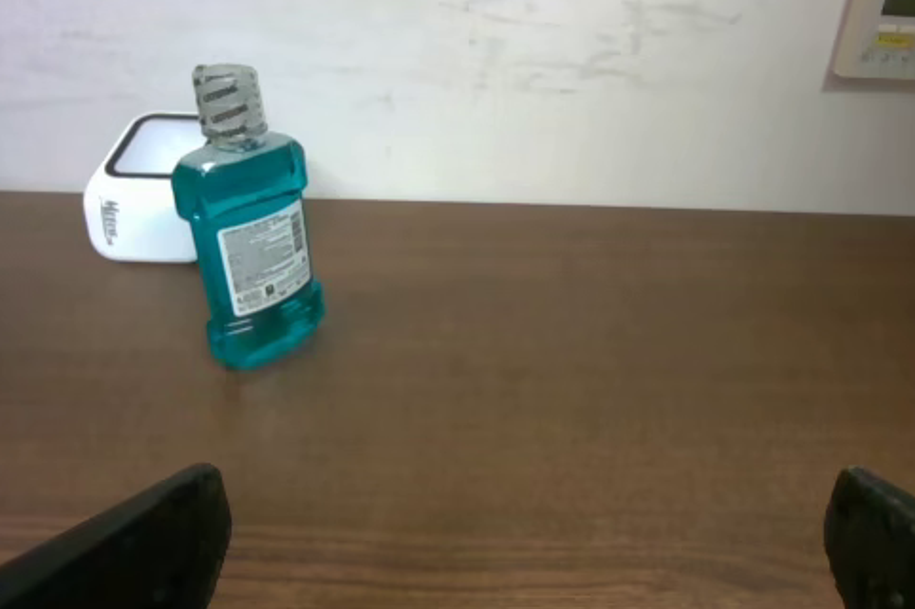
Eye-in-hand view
1. Side of the bottle seen at x=240, y=179 with respect to the end effector: left or right?
A. left
B. right
A. left
2. how far do I still have to push forward to be even with the bottle seen at x=240, y=179
A. 11.7 centimeters
B. 25.2 centimeters
B. 25.2 centimeters
